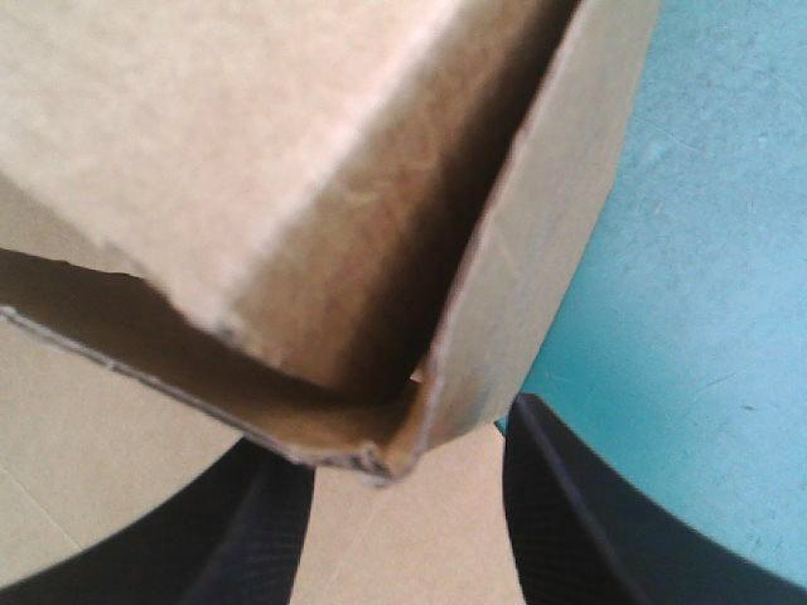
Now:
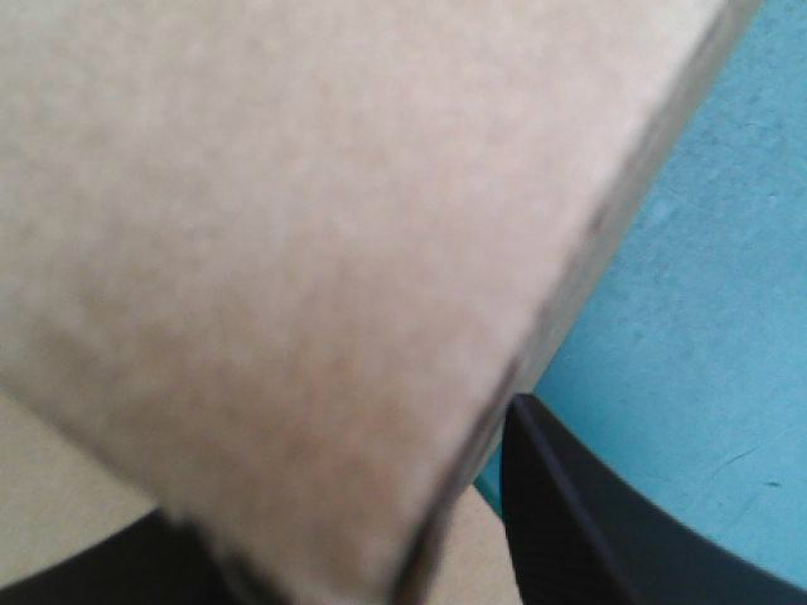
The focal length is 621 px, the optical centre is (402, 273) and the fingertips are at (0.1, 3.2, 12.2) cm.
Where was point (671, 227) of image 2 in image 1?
[663, 166]
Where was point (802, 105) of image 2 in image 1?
[796, 49]
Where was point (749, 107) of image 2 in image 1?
[744, 50]
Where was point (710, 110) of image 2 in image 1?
[707, 52]
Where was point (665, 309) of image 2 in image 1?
[654, 243]
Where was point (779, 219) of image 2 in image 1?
[768, 160]
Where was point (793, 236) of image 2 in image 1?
[780, 176]
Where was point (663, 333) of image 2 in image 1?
[651, 265]
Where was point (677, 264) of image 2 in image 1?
[667, 201]
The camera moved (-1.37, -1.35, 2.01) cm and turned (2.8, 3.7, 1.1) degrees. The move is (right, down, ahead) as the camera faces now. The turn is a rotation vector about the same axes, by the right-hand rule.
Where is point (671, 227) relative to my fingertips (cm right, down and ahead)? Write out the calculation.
In image 1: (663, 166)
Lens distortion: small
Without the rotation = (663, 166) rotated by (-2.8, -3.7, -1.1) degrees = (614, 195)
Shift in x = 614 - 671 = -57 px
Pixels from centre = 614 - 402 = 212 px
Depth = (focal length * move right - pixels from centre * move ahead) / shift = (621 * (-1.37) - 212 * 2.01) / (-57) = (-850.77 - 426.12) / (-57) = -1276.89 / (-57) = 22.4 cm
Right of the camera = (x - centre x) * depth / focal length = (671 - 402) * 22.4 / 621 = 9.7 cm
Down from the camera = (y - centre y) * depth / focal length = (227 - 273) * 22.4 / 621 = -1.7 cm
From the fingertips = (right, down, depth) - fingertips = (9.7, -1.7, 22.4) - (0.1, 3.2, 12.2) = (9.6, -4.9, 10.2) cm
Between the fingers? no
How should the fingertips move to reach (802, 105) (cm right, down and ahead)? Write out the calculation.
In image 1: (796, 49)
Lens distortion: small
Without the rotation = (796, 49) rotated by (-2.8, -3.7, -1.1) degrees = (732, 84)
Shift in x = 732 - 802 = -70 px
Pixels from centre = 732 - 402 = 330 px
Depth = (focal length * move right - pixels from centre * move ahead) / shift = (621 * (-1.37) - 330 * 2.01) / (-70) = (-850.77 - 663.3) / (-70) = -1514.07 / (-70) = 21.6 cm
Right of the camera = (x - centre x) * depth / focal length = (802 - 402) * 21.6 / 621 = 13.9 cm
Down from the camera = (y - centre y) * depth / focal length = (105 - 273) * 21.6 / 621 = -5.8 cm
From the fingertips = (right, down, depth) - fingertips = (13.9, -5.8, 21.6) - (0.1, 3.2, 12.2) = (13.8, -9.0, 9.4) cm
Between the fingers? no
